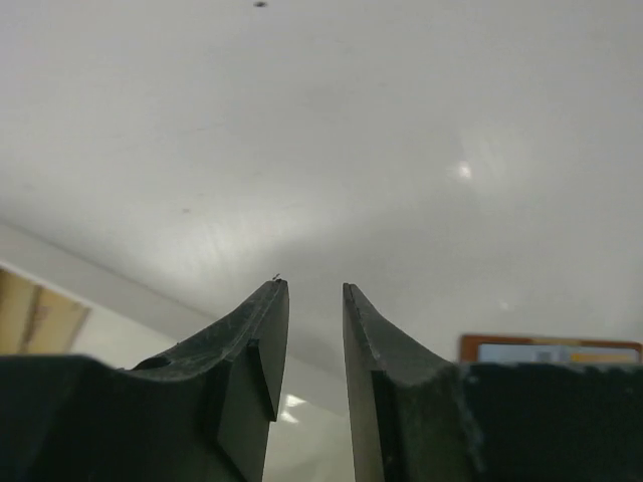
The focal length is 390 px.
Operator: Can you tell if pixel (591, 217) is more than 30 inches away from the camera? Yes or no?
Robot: no
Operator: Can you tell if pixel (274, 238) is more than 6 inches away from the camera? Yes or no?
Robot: yes
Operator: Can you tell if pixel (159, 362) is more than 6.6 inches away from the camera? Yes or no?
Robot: no
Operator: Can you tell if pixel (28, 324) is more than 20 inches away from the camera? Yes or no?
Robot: no
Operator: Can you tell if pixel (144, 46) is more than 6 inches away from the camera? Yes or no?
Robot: yes
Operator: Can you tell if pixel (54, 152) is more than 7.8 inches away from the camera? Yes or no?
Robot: yes
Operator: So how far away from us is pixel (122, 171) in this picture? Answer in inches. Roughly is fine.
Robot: approx. 11 inches
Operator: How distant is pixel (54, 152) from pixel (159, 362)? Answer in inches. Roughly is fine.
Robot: approx. 10 inches
